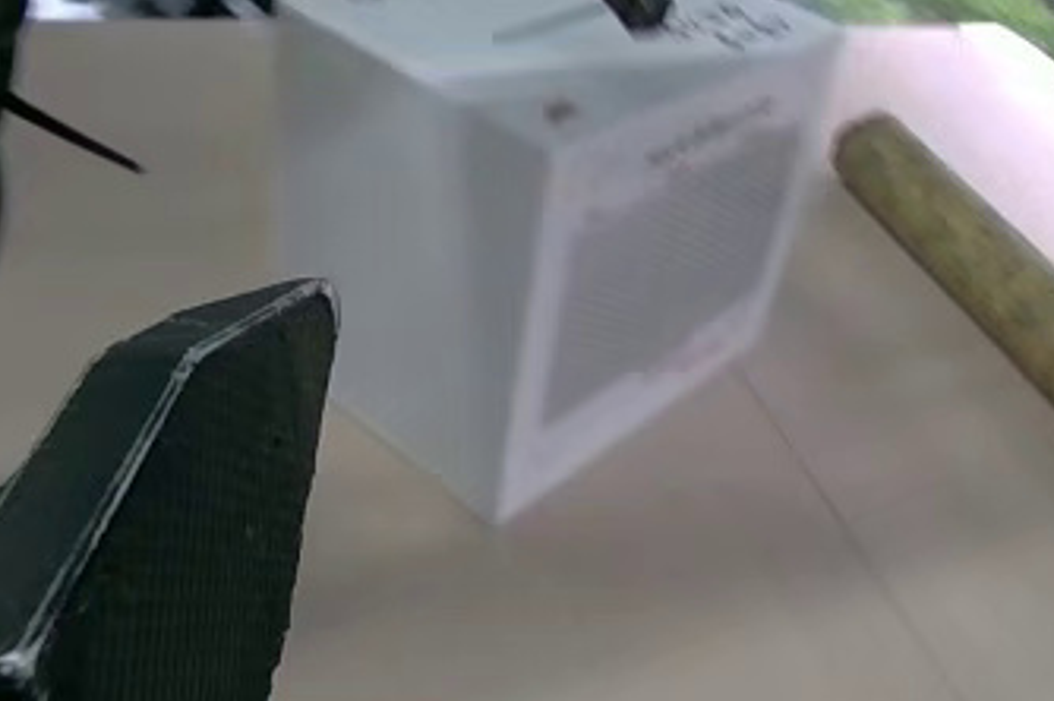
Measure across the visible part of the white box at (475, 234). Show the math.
Actual size: about 18.5 cm
Endpoints: (281, 239), (789, 226)
Size in pixels = sqrt((789 - 281)^2 + (239 - 226)^2) = 508 px
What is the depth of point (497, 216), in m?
0.359
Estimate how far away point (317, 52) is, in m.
0.391
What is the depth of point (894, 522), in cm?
44.8
